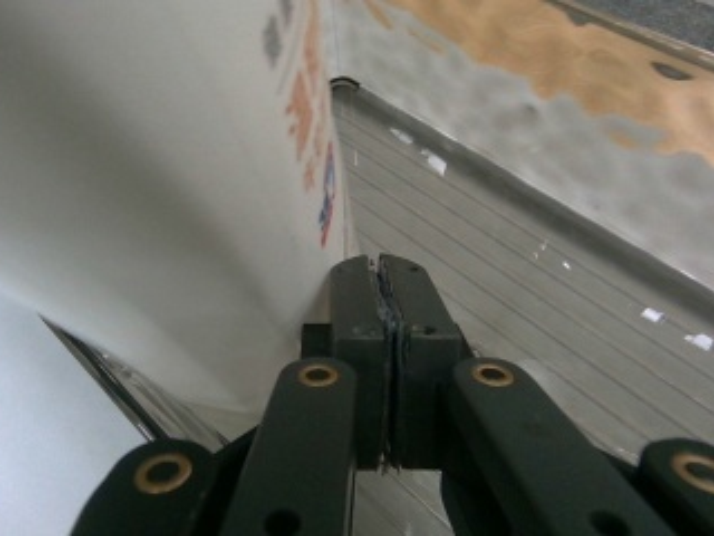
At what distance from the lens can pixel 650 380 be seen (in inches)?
6.42

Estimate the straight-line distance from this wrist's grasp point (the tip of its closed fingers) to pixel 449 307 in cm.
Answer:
7.2

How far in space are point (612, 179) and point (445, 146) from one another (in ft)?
0.22

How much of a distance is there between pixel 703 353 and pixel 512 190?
8.6 centimetres

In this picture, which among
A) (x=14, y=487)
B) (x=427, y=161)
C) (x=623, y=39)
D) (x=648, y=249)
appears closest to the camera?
(x=623, y=39)

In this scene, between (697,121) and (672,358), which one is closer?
(697,121)

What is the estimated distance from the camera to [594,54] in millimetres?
142

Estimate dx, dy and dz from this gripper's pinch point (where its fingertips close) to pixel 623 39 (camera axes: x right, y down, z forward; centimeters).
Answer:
(6.9, -6.8, 2.1)

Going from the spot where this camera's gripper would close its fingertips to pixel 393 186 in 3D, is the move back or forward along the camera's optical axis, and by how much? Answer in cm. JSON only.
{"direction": "forward", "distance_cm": 9.0}

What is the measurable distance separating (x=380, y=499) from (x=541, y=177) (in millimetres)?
132

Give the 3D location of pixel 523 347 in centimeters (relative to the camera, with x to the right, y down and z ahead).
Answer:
(5.7, 2.7, 17.0)

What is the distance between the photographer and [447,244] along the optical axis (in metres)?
0.19

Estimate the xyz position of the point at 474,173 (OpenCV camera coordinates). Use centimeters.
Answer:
(4.8, -3.9, 20.4)

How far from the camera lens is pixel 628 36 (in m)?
0.13

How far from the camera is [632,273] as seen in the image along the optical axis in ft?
0.59

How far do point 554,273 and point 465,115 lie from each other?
0.236 ft

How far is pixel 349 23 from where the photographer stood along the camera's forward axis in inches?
8.08

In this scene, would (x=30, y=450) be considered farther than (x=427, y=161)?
No

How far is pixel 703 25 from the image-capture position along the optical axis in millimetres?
1129

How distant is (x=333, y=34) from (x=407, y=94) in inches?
1.71

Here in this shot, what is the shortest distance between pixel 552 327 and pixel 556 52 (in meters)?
0.09

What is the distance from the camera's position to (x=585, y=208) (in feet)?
0.62

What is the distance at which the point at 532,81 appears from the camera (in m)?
0.16

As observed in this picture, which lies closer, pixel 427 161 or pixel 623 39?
pixel 623 39

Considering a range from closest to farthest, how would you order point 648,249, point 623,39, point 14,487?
point 623,39 < point 14,487 < point 648,249

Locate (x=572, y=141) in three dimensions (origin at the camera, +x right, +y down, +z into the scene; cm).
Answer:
(7.4, -4.4, 17.1)

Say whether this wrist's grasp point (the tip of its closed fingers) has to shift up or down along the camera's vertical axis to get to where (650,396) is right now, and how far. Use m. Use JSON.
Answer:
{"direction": "down", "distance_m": 0.035}
